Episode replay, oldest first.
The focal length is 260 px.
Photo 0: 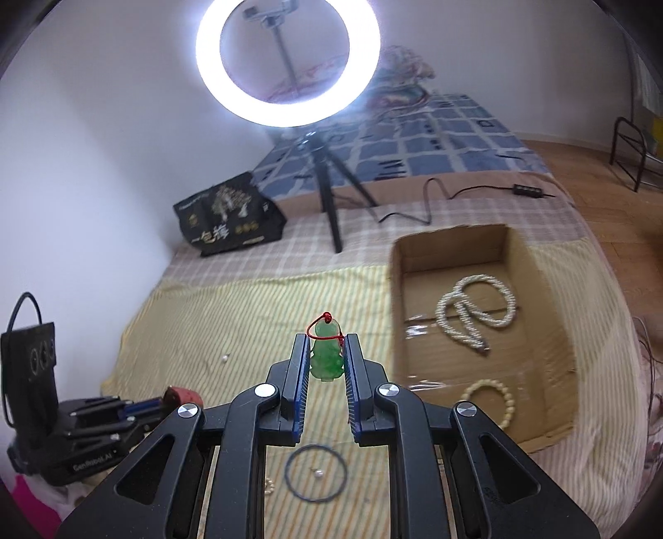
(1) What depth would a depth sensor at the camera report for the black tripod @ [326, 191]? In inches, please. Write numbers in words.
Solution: sixteen inches
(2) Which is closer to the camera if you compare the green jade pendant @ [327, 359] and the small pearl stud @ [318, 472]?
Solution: the green jade pendant
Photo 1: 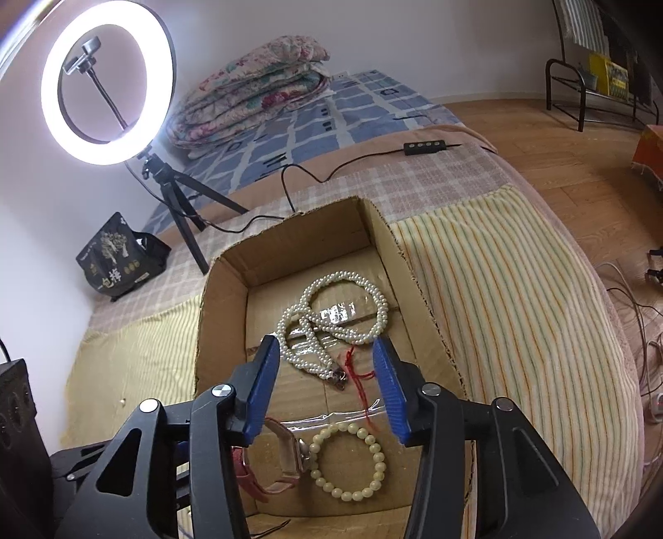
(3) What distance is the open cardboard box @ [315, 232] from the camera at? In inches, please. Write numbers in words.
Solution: ten inches
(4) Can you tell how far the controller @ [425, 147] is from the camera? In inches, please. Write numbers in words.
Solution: fourteen inches
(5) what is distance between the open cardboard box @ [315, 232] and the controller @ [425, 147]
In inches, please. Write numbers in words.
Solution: ten inches
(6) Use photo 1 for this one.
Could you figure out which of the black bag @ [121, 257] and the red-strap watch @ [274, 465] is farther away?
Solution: the black bag
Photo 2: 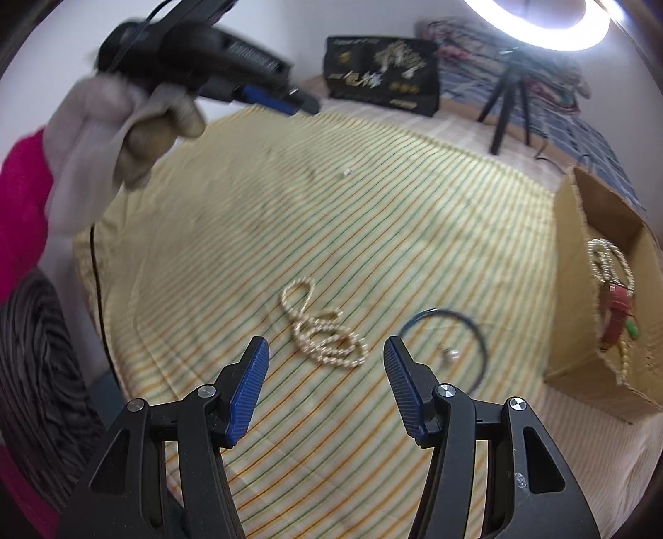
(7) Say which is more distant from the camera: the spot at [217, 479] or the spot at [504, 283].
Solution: the spot at [504, 283]
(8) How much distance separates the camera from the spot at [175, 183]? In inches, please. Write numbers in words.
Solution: thirteen inches
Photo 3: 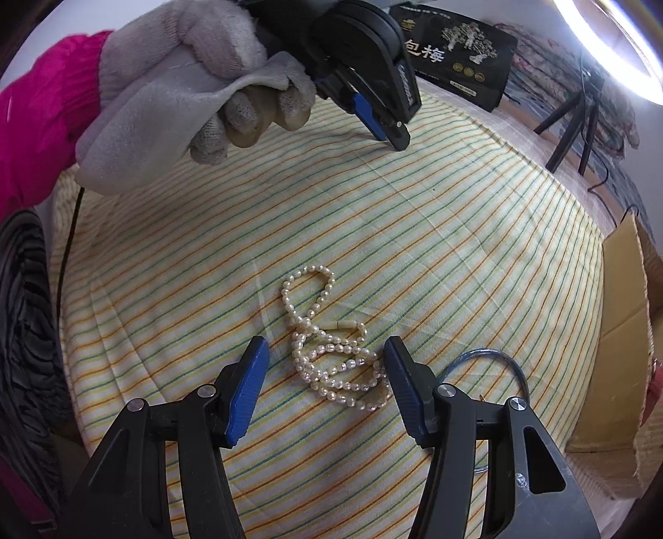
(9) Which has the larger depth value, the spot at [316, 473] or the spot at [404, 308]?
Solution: the spot at [404, 308]
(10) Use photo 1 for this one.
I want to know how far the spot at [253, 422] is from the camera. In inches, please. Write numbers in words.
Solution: three inches
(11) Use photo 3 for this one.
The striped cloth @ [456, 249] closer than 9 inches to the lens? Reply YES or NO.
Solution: YES
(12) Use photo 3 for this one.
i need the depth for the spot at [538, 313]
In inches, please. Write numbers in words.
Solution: five inches
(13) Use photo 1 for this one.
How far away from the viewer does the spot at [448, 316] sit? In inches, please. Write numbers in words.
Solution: eight inches
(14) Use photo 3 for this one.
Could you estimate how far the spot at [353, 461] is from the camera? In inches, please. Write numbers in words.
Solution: four inches
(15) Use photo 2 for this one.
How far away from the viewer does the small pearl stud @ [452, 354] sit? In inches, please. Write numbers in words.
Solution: six inches
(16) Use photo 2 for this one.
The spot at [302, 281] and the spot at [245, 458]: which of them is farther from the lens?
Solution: the spot at [302, 281]
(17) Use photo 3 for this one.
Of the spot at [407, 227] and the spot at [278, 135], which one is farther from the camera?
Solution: the spot at [278, 135]
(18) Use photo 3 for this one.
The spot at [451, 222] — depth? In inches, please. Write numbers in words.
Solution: six inches
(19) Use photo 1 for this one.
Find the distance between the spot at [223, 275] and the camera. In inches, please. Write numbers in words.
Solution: ten inches
